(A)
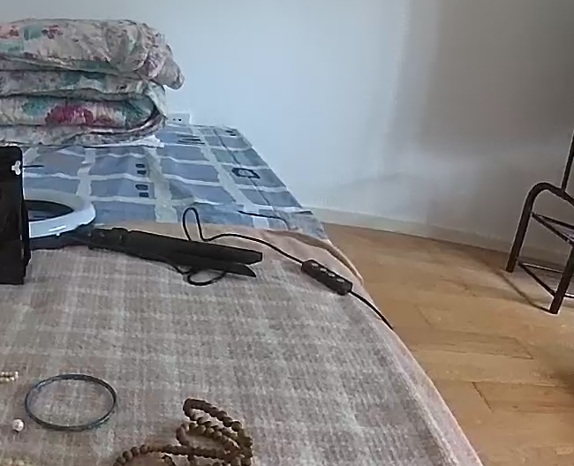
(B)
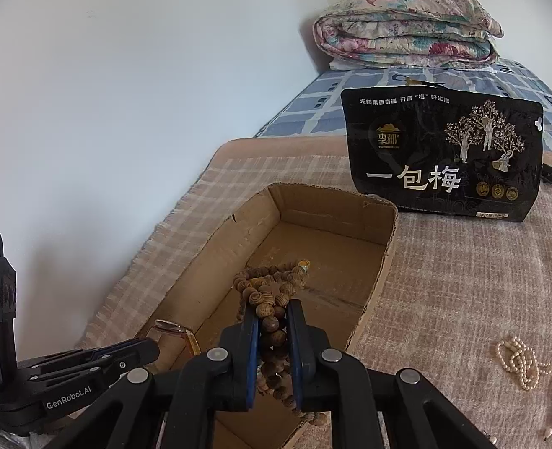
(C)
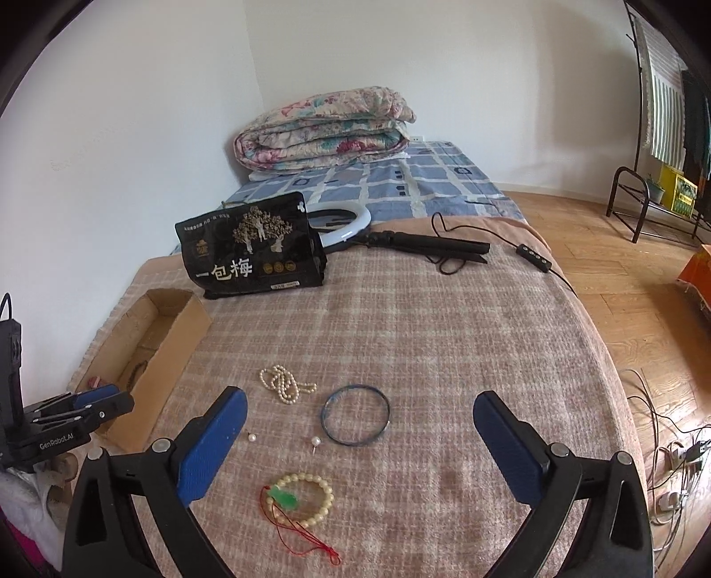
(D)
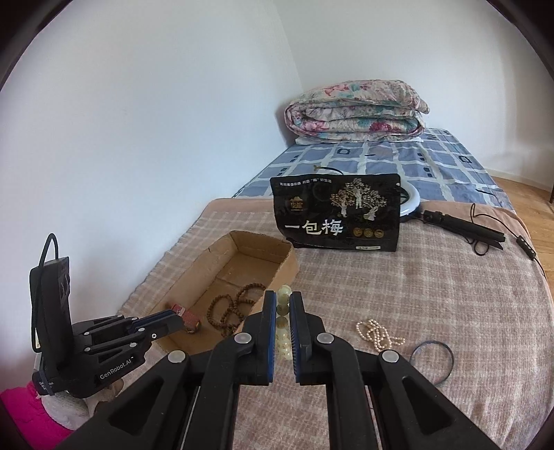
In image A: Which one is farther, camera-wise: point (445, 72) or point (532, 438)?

Point (445, 72)

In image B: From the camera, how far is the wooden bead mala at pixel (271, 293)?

11cm

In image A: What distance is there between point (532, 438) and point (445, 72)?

135cm

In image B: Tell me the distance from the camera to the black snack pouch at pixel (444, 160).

23cm

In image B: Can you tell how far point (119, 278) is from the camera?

40cm

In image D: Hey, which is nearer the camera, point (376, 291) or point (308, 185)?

Point (376, 291)

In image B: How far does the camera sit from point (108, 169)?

36cm

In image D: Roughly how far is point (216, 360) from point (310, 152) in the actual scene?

103cm

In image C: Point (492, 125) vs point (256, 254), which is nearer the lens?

Point (256, 254)

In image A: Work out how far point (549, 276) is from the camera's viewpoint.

203cm

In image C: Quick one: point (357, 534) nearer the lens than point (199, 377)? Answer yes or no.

Yes

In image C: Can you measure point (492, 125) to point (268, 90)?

127cm

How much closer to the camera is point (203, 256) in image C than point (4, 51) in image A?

71cm

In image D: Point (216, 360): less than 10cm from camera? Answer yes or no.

Yes

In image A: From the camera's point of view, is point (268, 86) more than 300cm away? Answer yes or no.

No

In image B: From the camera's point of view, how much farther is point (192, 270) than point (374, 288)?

9cm

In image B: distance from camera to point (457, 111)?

19cm

